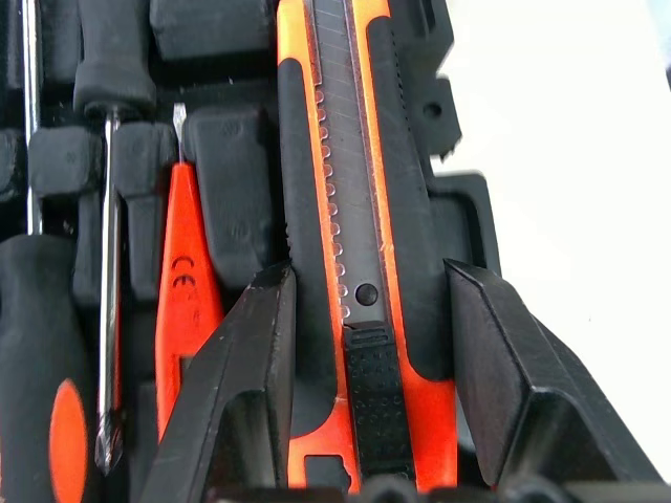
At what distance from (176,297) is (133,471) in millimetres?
45

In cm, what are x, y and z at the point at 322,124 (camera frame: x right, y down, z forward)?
(-0.4, -3.2, 10.3)

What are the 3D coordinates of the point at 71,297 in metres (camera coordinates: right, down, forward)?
(-0.069, 0.011, 0.106)

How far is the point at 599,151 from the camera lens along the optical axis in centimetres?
13.6

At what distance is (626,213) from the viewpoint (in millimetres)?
132

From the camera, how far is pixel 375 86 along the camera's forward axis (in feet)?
0.336

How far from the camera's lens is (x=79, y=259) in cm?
10.8

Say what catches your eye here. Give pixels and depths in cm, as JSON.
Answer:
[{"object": "orange-and-black utility knife", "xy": [362, 210], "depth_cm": 10.1}, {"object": "slim orange tester screwdriver", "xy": [188, 304], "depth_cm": 10.0}]

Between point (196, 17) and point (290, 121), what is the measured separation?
0.049 meters

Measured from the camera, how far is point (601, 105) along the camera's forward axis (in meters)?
0.139

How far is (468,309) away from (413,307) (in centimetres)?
1.4

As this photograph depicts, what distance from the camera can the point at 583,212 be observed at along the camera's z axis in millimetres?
132

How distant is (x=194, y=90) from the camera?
0.125 metres

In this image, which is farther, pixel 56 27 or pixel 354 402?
pixel 56 27

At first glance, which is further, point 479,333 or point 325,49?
point 325,49

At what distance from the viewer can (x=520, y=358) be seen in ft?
0.208

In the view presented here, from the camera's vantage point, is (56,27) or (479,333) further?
(56,27)
